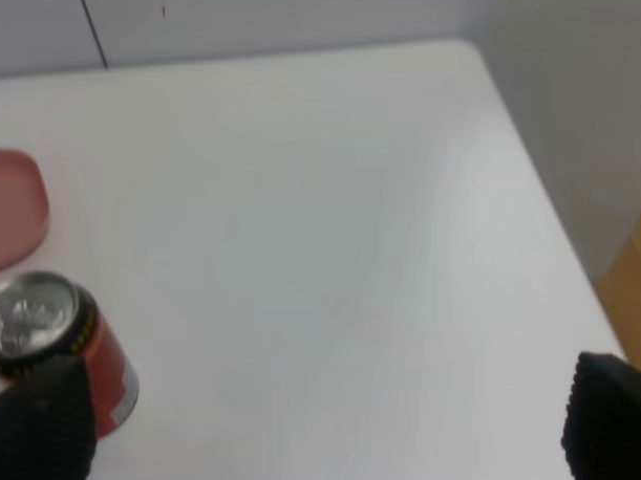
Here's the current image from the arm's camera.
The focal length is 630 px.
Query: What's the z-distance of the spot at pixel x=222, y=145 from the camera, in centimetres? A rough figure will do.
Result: Looks like 60 centimetres.
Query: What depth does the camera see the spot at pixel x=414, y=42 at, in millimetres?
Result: 706 millimetres or so.
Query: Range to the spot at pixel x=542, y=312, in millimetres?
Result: That's 464 millimetres.
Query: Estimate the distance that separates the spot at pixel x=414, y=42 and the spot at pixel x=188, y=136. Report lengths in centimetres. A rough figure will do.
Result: Straight line: 28 centimetres.
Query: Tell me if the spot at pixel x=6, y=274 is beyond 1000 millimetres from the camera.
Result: No.
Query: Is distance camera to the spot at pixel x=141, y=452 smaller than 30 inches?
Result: Yes.
